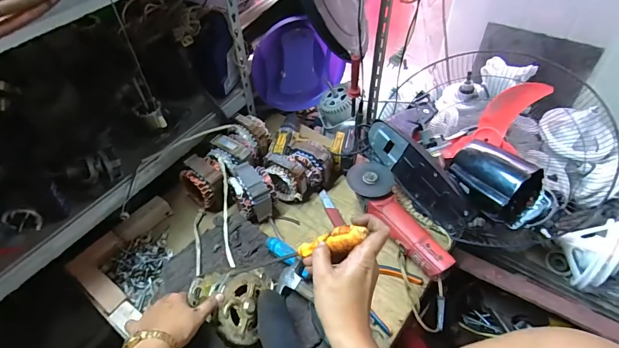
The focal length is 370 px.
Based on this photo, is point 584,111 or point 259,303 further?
point 584,111

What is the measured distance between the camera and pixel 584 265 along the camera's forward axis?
78.2cm

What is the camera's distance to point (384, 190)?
0.773 m

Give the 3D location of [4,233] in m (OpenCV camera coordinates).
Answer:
(-0.581, 0.113, 0.697)

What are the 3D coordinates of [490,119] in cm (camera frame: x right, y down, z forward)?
(41.8, -12.7, 84.4)

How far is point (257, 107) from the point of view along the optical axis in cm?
110.1

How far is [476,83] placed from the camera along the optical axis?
100.8 centimetres

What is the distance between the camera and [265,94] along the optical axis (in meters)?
1.052

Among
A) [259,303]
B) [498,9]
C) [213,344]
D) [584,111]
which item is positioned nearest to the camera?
[213,344]

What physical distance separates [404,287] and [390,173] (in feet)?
0.775

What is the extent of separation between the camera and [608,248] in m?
0.749

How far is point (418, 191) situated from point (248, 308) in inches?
17.15

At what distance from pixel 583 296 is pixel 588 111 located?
42.2cm

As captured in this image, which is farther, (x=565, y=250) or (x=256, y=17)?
(x=256, y=17)

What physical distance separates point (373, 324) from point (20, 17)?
0.704m

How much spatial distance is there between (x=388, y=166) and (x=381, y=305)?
30.8cm

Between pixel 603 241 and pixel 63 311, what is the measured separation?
126.0cm

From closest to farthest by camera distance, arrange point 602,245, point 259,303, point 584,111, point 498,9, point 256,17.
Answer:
1. point 259,303
2. point 602,245
3. point 584,111
4. point 256,17
5. point 498,9

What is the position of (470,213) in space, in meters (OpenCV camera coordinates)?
(0.314, 0.077, 0.712)

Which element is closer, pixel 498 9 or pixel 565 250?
pixel 565 250

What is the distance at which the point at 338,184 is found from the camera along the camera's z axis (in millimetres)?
897

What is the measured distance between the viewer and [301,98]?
109.2cm

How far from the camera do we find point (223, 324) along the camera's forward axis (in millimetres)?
545
